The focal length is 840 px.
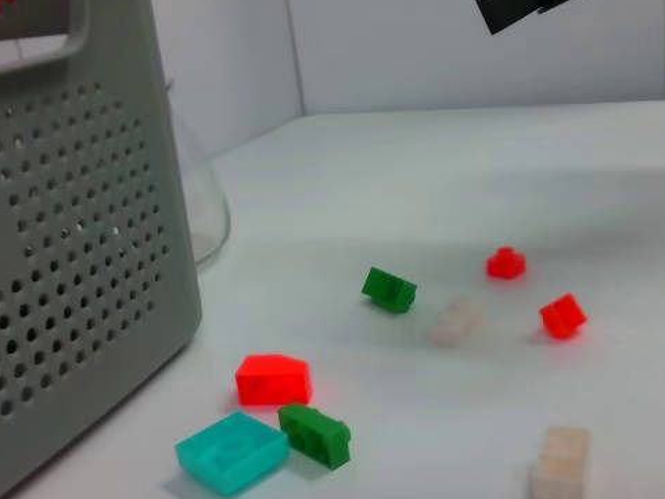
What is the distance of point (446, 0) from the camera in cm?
89.5

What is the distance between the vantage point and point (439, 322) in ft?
1.347

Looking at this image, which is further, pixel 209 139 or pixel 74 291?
pixel 209 139

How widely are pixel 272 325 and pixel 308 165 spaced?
1.114ft

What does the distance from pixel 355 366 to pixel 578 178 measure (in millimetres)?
302

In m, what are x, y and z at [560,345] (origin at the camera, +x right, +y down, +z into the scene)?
(0.105, 0.044, 0.391)

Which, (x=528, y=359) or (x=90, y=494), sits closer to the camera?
(x=90, y=494)

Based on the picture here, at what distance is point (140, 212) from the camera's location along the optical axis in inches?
15.27

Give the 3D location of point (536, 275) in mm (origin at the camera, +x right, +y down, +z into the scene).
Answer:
(113, 14, 471)

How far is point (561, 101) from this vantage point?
0.888m

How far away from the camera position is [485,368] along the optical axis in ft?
1.251

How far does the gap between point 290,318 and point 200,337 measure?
0.164ft

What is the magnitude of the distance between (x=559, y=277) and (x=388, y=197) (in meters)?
0.206

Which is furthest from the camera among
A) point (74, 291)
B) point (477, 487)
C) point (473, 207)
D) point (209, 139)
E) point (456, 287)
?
point (209, 139)

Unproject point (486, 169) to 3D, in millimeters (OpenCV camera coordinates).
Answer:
(124, -64, 681)

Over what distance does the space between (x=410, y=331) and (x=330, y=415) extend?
0.267 feet

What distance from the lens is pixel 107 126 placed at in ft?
1.196

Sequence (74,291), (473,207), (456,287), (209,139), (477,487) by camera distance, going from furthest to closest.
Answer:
(209,139)
(473,207)
(456,287)
(74,291)
(477,487)

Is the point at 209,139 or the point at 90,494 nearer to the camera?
the point at 90,494

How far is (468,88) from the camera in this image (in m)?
0.919

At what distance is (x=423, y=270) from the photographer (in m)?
0.498

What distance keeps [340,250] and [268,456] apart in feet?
0.804

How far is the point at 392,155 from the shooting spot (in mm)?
768
